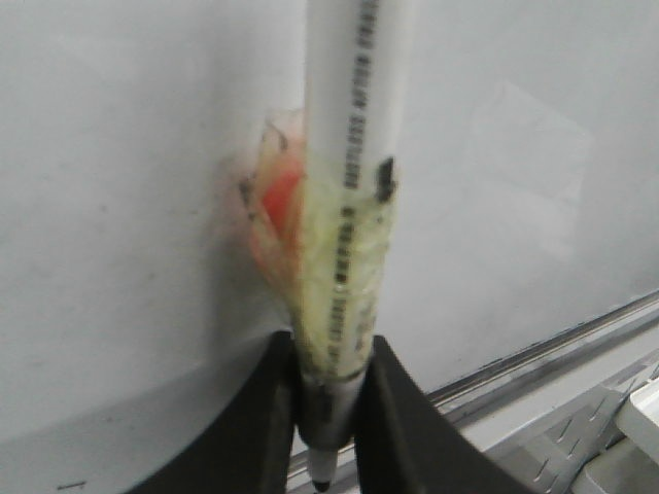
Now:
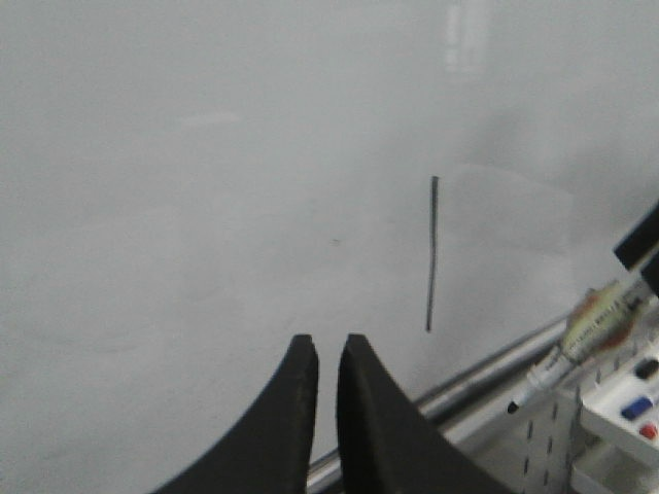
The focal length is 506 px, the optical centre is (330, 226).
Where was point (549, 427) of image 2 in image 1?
[583, 426]
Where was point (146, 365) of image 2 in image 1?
out of view
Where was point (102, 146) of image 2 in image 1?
out of view
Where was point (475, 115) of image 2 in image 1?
out of view
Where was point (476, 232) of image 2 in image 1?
out of view
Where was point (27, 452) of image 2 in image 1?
out of view
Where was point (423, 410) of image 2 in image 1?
on the gripper
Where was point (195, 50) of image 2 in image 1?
out of view
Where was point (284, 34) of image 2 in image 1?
out of view
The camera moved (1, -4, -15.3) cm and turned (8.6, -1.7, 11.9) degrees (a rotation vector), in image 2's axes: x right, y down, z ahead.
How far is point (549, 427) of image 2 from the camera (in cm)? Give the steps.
Same point in image 1: (583, 426)
Lens distortion: small
With the camera's turn undone = (583, 426) rotated by (-8.6, 1.7, -11.9) degrees = (667, 459)
Shift in x = 667 - 549 = 118 px
Pixels from centre = 667 - 330 = 337 px
Depth = (focal length × move right - pixels from centre × move ahead) / shift = (506 × 1 - 337 × (-15.3)) / 118 = (506 - (-5156.1)) / 118 = 5662.1 / 118 = 48.0 cm
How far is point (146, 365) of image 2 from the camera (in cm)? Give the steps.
Same point in image 1: out of view, so can't triangulate
Depth by eye ≈ 20.3 cm
